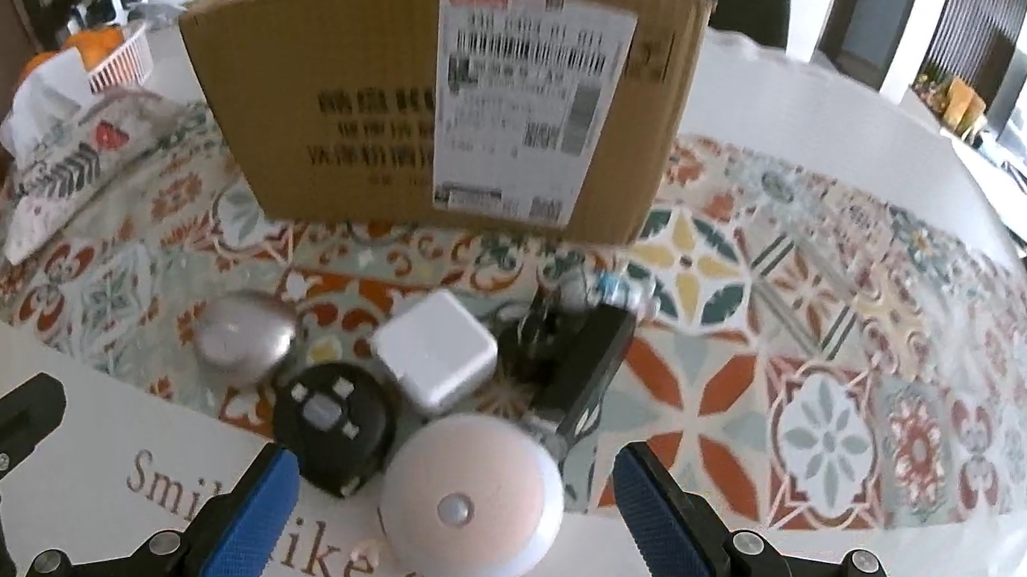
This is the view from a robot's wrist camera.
Input: Could you tell me the width of the small white charger at (434, 347), in cm? Leave out the unit.
Output: 4.5
Input: Can you estimate how far the patterned cloth at (831, 364) is from the small white charger at (434, 347), in cm? Leave out the unit.
Output: 23.5
Input: The cardboard box at (313, 51) or the patterned cloth at (831, 364): which one is farther away from the camera?
Output: patterned cloth
